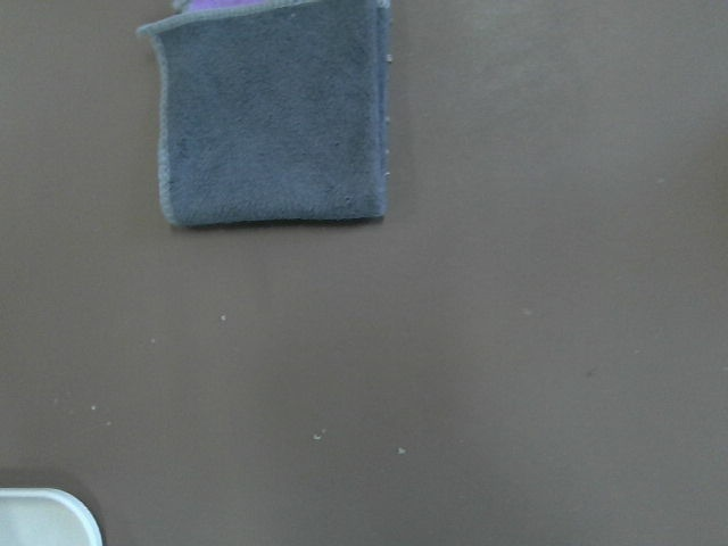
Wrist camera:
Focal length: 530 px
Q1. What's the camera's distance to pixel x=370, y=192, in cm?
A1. 27.3 cm.

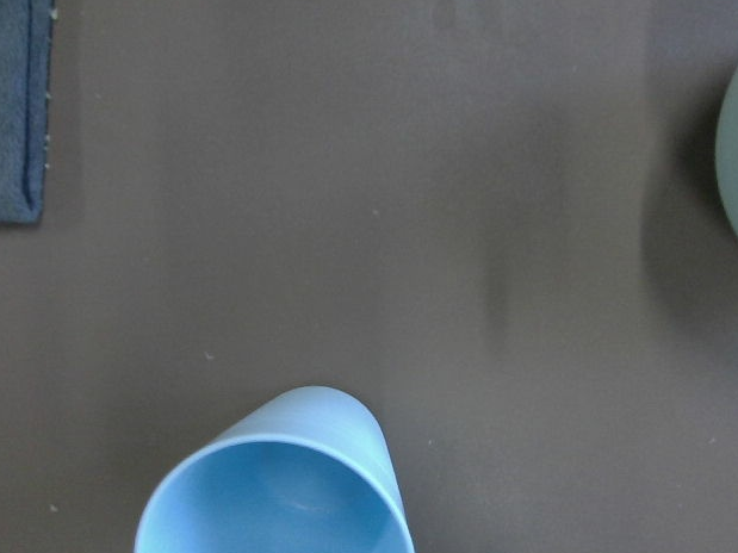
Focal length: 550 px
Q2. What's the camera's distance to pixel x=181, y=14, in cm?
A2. 22.1 cm.

